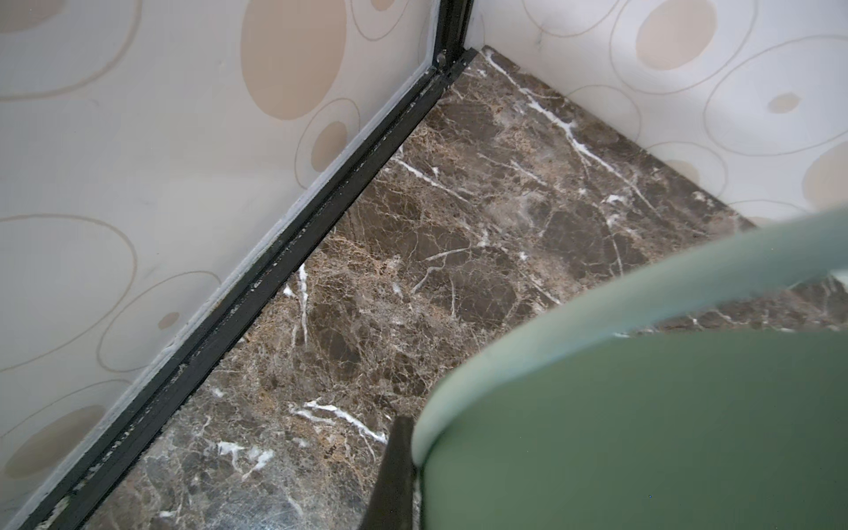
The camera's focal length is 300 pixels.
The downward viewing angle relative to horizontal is 73 degrees.
